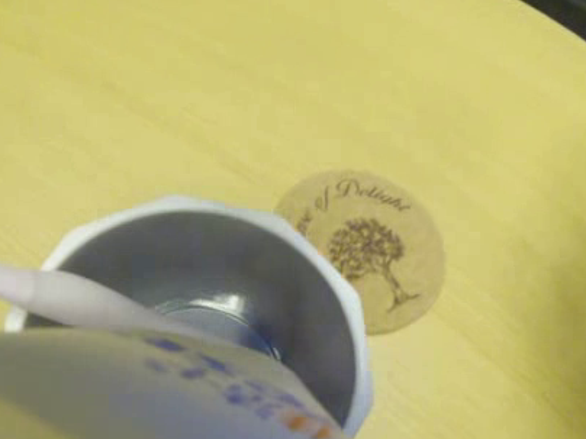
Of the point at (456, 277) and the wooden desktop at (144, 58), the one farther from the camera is the wooden desktop at (144, 58).
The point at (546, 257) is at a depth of 26.1 centimetres.
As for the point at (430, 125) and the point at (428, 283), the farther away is the point at (430, 125).
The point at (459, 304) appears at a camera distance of 23.3 centimetres.
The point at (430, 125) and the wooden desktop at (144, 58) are 21.0 centimetres apart.
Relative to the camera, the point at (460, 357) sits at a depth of 21.9 centimetres.
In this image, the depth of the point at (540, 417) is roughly 21.3 centimetres.
